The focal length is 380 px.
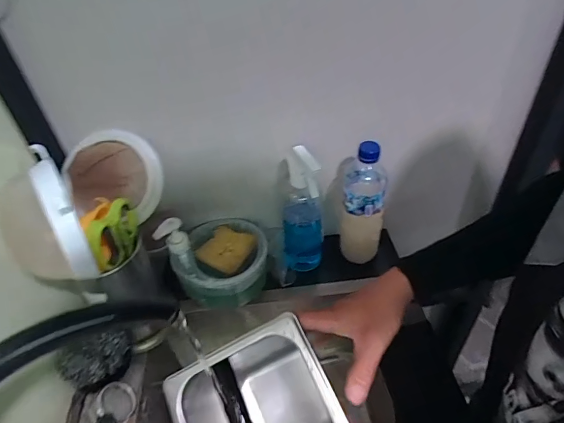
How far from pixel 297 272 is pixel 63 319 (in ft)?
1.459

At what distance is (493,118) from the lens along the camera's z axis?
24.73 inches

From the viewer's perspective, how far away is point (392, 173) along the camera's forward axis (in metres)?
0.665

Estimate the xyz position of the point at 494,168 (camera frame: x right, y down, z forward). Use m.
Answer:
(0.376, -0.076, 0.679)

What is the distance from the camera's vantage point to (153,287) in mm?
592

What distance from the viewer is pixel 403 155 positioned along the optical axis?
645 mm

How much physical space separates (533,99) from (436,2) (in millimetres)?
264

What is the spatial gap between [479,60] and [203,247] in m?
0.509

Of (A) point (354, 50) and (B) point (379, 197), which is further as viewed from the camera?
(B) point (379, 197)

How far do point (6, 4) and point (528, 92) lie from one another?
2.345ft

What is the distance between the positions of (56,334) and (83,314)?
0.018 meters

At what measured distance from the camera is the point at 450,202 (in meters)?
0.714

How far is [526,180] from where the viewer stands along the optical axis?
0.610 metres

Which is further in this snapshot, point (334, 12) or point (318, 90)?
point (318, 90)

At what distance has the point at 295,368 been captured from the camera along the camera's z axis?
22.50 inches

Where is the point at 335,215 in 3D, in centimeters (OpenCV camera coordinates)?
(9.8, 0.8, 70.2)

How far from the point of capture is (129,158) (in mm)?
511

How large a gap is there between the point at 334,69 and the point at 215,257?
1.109 ft

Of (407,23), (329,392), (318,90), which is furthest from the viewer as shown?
(318,90)

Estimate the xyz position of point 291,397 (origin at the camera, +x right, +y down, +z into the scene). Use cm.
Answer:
(1.4, 26.8, 55.5)

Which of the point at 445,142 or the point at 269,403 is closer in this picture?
the point at 269,403

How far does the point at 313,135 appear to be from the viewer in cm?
59.4

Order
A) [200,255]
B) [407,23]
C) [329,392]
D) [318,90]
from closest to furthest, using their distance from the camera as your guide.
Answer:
[329,392]
[407,23]
[318,90]
[200,255]
